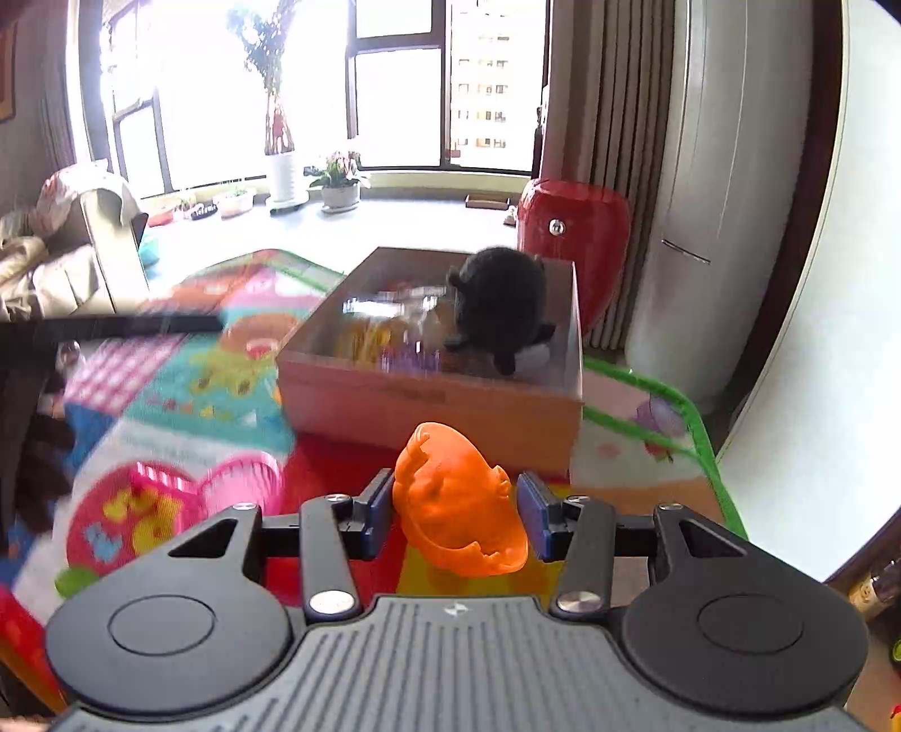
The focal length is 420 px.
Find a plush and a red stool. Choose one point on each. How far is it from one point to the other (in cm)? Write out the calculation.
Plush: pixel (499, 285), depth ≈ 29.5 cm
Red stool: pixel (577, 222), depth ≈ 78.4 cm
Difference across the image ≈ 32.9 cm
Depth difference = 78.4 − 29.5 = 48.9 cm
Distance = √(difference across the image² + depth difference²) = √(32.9² + 48.9²) = 58.9 cm
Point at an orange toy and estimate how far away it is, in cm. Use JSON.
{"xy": [455, 507], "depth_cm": 11.7}
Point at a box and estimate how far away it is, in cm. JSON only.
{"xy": [521, 425], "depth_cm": 24.4}
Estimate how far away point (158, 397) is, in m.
0.319
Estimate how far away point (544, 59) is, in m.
2.079
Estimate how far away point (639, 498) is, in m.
0.247
